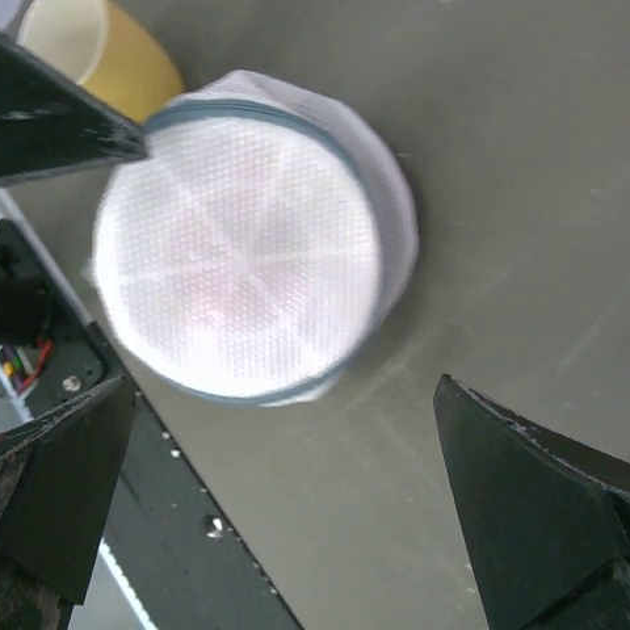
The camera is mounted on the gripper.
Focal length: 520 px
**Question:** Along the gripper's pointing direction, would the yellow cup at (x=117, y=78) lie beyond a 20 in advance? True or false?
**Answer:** false

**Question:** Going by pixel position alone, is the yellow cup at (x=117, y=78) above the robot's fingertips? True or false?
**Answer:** true

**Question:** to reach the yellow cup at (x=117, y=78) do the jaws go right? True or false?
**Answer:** false

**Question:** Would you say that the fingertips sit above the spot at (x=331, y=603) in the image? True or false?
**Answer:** true

